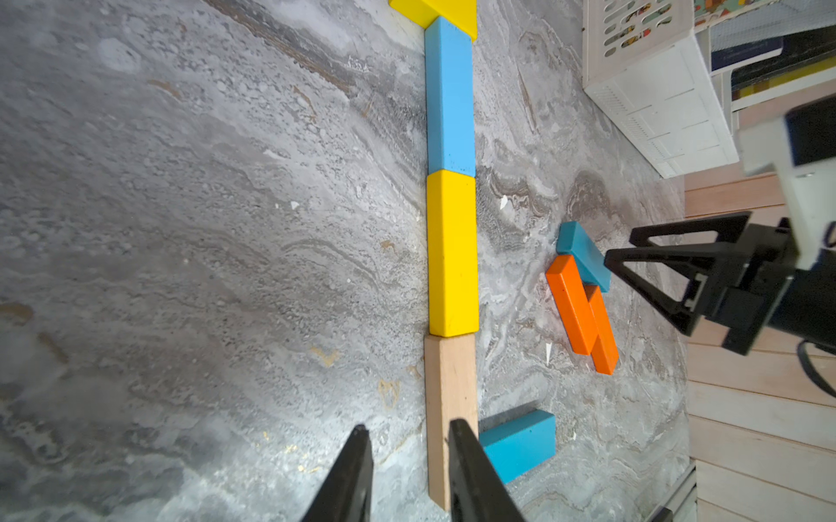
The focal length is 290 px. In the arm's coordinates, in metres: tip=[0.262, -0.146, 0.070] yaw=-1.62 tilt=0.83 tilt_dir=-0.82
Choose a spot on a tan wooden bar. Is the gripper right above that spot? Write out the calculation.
Tan wooden bar: at (449, 388)
Where the gripper would land: (339, 388)
Error right in the picture ≈ 0.058 m
Error up in the picture ≈ -0.007 m
Picture right, in the arm's axes = (cos(yaw), sin(yaw)) = (cos(-1.62), sin(-1.62)) = (-0.049, -0.999)
Picture up, in the arm's axes = (-sin(yaw), cos(yaw)) = (0.999, -0.049)
Move = error right × picture right + error up × picture up = 0.058 × (-0.049, -0.999) + (-0.007) × (0.999, -0.049) = (-0.010, -0.058) m
Target = tip + move = (0.262, -0.146) + (-0.010, -0.058) = (0.252, -0.204) m
Length of the move = √((-0.010)² + (-0.058)²) = 0.059 m
Lined up (within 0.02 m)? 0.059 ≥ 0.02, so no
